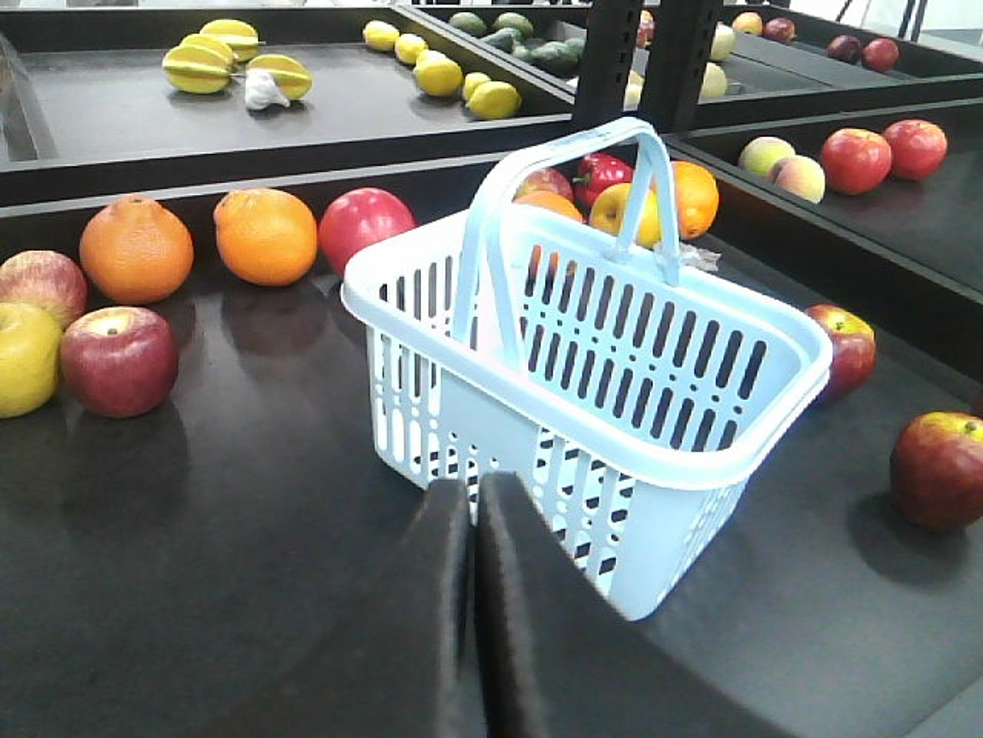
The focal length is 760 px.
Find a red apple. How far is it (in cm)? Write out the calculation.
Position in the image: (120, 346)
Edge pixels: (119, 306), (119, 417)
Span in the image = 417 − 306 = 111 px
True span ≈ 8.2 cm
Depth = focal length × true span / span in the image = 760 × 8.2 / 111 = 56.1 cm
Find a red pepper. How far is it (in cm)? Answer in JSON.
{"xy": [599, 169], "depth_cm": 94.1}
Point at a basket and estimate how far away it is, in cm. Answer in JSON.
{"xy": [547, 349], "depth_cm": 60.8}
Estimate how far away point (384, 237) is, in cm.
71.4
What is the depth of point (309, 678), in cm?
6.6
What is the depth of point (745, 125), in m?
1.12
